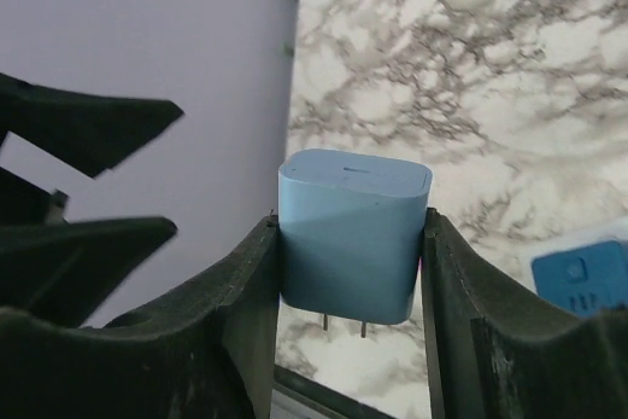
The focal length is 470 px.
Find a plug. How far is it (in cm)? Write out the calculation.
Pixel: (353, 255)
Opposite edges: (334, 316), (358, 154)
Span in pixels = √((358 - 334)² + (316 - 154)²) = 164 px
True span ≈ 4.8 cm
Depth = focal length · true span / span in pixels = 470 · 4.8 / 164 = 13.8 cm
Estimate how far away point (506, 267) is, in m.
0.418
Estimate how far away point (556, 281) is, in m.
0.289
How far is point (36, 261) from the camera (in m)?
0.192
